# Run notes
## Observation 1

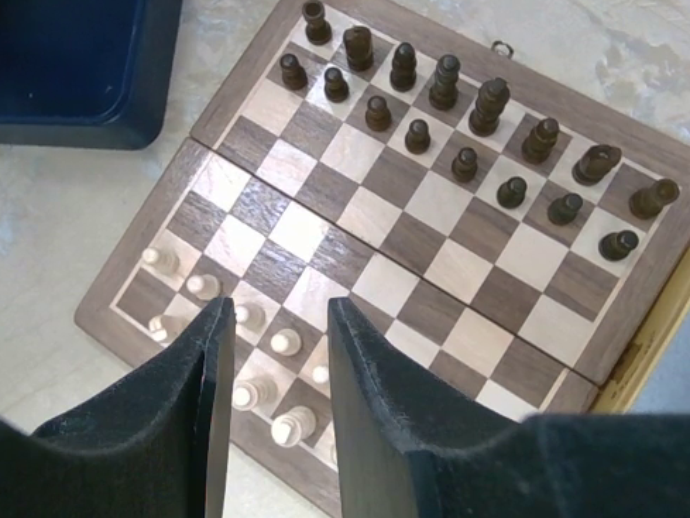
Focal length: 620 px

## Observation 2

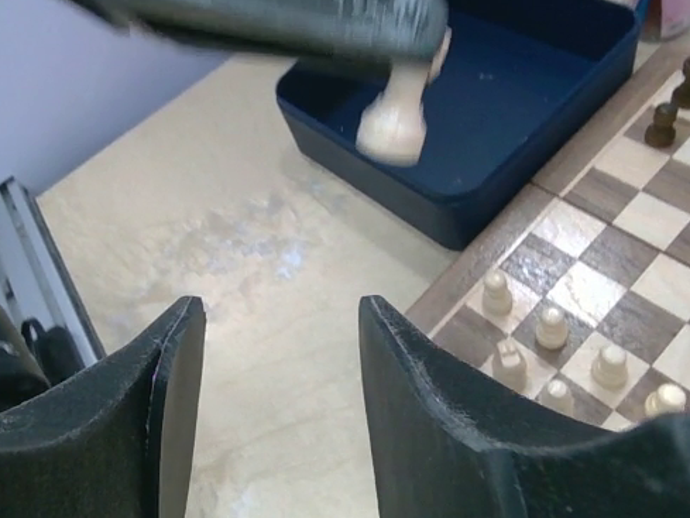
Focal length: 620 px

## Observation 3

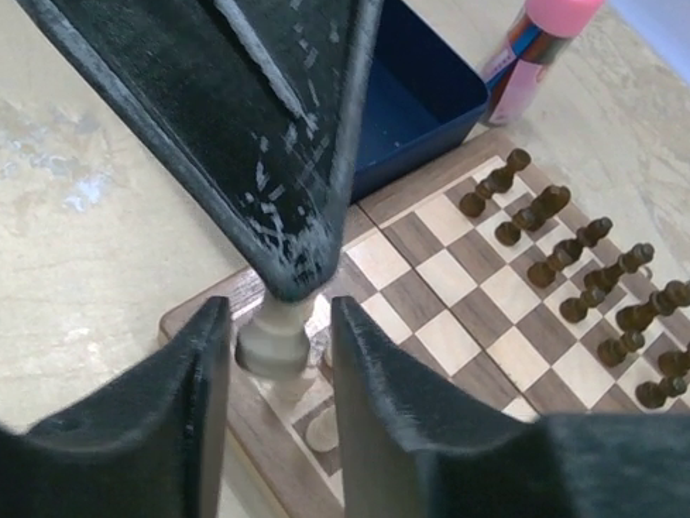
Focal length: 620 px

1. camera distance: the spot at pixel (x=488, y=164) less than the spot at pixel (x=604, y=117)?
yes
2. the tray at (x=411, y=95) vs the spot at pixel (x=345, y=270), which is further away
the tray at (x=411, y=95)
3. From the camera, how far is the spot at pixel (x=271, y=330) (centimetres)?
approx. 14.5 cm
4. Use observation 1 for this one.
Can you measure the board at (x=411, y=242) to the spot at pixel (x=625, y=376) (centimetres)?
approx. 13.4 cm
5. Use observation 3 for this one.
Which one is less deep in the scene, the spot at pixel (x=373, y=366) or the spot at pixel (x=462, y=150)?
the spot at pixel (x=373, y=366)
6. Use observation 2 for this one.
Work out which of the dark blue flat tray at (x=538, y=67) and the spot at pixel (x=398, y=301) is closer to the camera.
the spot at pixel (x=398, y=301)
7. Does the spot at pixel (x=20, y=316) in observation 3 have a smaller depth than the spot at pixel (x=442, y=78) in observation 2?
yes
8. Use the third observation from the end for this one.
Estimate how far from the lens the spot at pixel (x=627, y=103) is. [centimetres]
approx. 39.5 cm
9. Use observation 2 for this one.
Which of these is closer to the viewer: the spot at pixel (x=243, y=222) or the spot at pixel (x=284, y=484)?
the spot at pixel (x=284, y=484)
